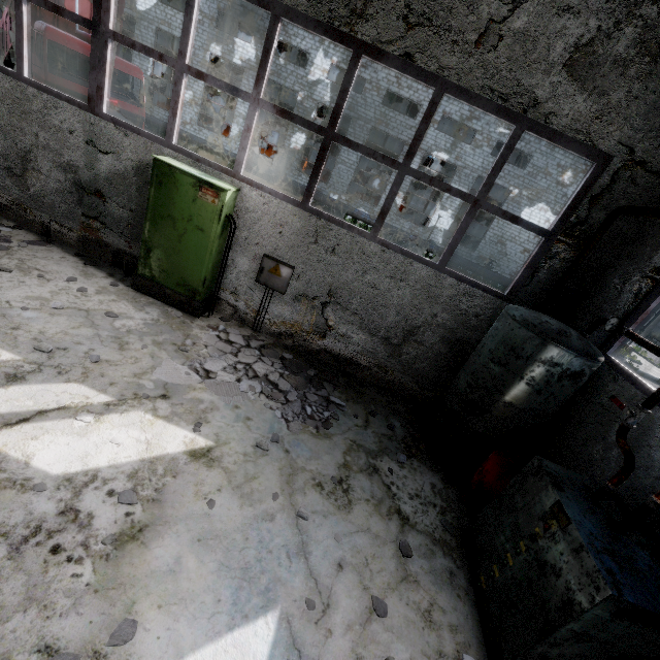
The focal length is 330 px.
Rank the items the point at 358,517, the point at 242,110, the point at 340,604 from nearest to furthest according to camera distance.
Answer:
1. the point at 340,604
2. the point at 358,517
3. the point at 242,110

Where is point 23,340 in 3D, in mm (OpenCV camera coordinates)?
(-4075, 144, 4383)

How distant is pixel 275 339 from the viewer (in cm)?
687

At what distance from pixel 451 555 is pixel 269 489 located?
7.98 feet

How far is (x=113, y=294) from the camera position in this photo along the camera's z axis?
19.8 ft

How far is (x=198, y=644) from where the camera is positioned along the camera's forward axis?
8.50 ft

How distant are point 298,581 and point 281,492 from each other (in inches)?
36.8

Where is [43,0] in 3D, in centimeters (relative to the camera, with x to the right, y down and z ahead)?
(-452, -520, 521)

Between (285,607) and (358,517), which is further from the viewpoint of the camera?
(358,517)

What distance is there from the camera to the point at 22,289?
521 centimetres

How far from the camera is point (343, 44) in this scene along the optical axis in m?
4.81

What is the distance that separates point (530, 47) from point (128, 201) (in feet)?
22.6

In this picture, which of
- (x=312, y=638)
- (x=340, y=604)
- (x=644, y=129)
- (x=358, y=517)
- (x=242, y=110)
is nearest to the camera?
(x=312, y=638)

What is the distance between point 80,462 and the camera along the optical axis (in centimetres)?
338

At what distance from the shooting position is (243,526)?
3.47 metres

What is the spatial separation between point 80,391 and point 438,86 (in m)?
6.40

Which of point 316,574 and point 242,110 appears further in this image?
point 242,110

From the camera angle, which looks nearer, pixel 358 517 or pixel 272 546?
pixel 272 546

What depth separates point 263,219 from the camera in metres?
5.96

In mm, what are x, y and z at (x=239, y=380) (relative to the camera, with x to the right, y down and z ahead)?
(-1467, 813, 5363)

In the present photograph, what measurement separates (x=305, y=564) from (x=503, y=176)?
29304mm

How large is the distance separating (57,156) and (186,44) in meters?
3.22

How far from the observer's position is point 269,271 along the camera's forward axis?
6262mm
